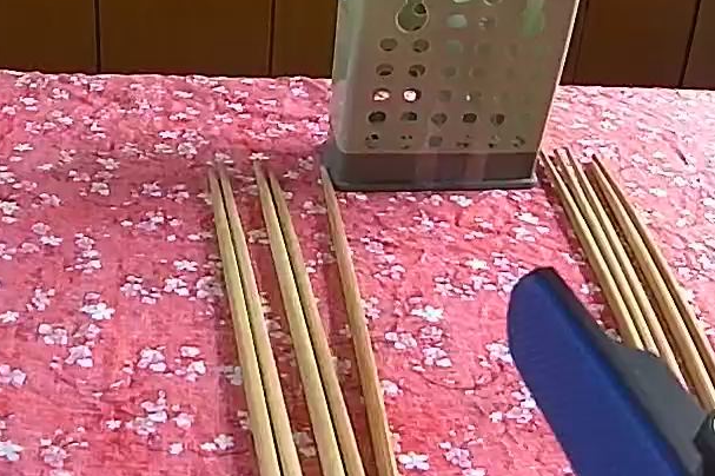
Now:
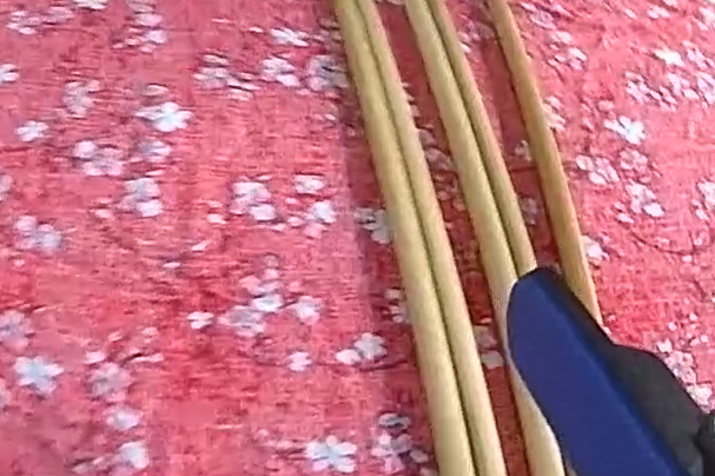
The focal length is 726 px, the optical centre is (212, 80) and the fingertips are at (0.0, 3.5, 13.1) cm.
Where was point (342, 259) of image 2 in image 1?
[208, 393]
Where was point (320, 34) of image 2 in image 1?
[207, 264]
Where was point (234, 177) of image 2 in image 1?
[142, 347]
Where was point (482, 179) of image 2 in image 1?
[308, 348]
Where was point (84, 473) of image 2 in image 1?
out of view
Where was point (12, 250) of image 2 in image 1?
out of view
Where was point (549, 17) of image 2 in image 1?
[380, 245]
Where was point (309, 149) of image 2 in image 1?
[192, 331]
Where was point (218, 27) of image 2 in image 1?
[138, 259]
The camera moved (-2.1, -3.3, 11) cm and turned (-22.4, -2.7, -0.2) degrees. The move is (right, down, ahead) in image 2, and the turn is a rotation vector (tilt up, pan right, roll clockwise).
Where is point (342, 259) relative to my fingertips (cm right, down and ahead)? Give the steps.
In image 1: (208, 393)
Lens distortion: too large to triangulate
Depth ≈ 17.8 cm
Right of the camera ≈ 3.3 cm
Down from the camera ≈ 4.5 cm
Offset = (right, down, depth) - fingertips = (3.3, 4.5, 17.8) - (0.0, 3.5, 13.1) = (3.3, 1.0, 4.7) cm
If I closed now, would that point be between the fingertips? no
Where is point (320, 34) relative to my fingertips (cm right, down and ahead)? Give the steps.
In image 1: (207, 264)
Lens distortion: small
With the camera's turn undone = (207, 264) rotated by (22.4, 2.7, 0.2) degrees = (241, -24)
Parallax in x = 241 - 320 = -79 px
Pixels from centre = 241 - 212 = 29 px
Depth = (focal length * move right - pixels from centre * move ahead) / parallax = (726 * (-2.1) - 29 * 11) / (-79) = (-1524.6 - 319) / (-79) = -1843.6 / (-79) = 23.3 cm
Right of the camera = (x - centre x) * depth / focal length = (320 - 212) * 23.3 / 726 = 3.5 cm
Down from the camera = (y - centre y) * depth / focal length = (34 - 80) * 23.3 / 726 = -1.5 cm
Offset = (right, down, depth) - fingertips = (3.5, -1.5, 23.3) - (0.0, 3.5, 13.1) = (3.5, -5.0, 10.2) cm
If I closed now, would that point be between the fingertips? no
